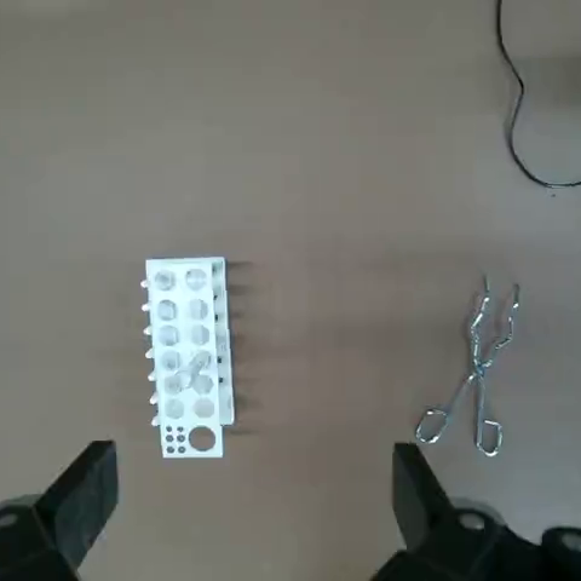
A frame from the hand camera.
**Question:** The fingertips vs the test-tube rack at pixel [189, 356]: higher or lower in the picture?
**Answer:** Lower

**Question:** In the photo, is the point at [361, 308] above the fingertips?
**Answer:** Yep

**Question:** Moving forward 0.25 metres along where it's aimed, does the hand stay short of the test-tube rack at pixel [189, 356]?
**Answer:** Yep

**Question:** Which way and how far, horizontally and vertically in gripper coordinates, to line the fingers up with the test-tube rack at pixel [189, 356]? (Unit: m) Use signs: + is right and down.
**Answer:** -0.101, 0.061

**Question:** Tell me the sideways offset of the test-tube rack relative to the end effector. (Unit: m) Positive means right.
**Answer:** -0.101

